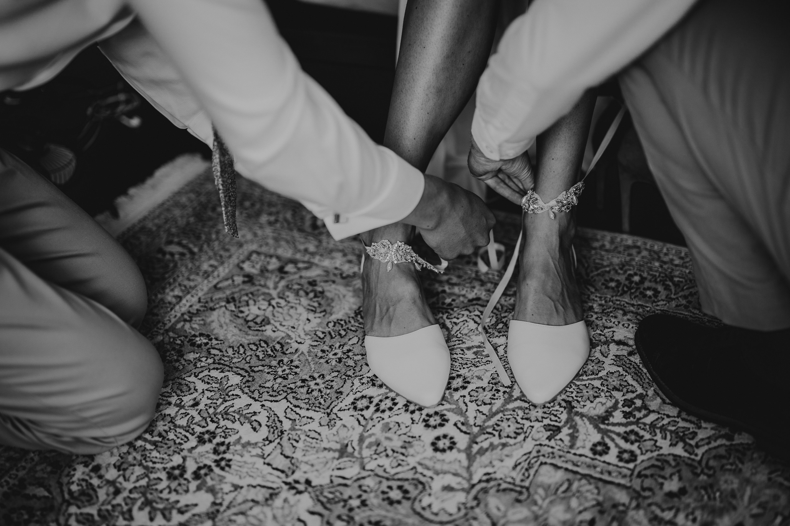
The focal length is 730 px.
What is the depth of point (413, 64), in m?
0.892
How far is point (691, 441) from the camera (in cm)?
80.0
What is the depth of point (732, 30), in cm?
66.1
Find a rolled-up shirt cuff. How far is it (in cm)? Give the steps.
Location: (385, 203)
Edge pixels: (332, 237), (421, 174)
Size in pixels = sqrt((421 - 332)**2 + (237 - 174)**2) = 109 px
True size ~ 11.5 cm
Distance from the camera = focal length * true size / size in pixels = 730 * 11.5 / 109 = 77.0 cm
